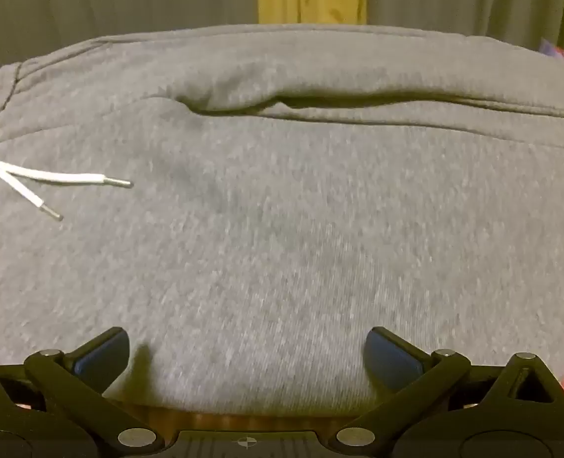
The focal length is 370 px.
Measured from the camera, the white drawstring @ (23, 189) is 22.6 centimeters away.
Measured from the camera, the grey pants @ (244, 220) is 21.1 centimeters away.
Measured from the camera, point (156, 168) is 23.6 centimeters away.
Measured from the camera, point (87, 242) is 20.3 centimeters away.
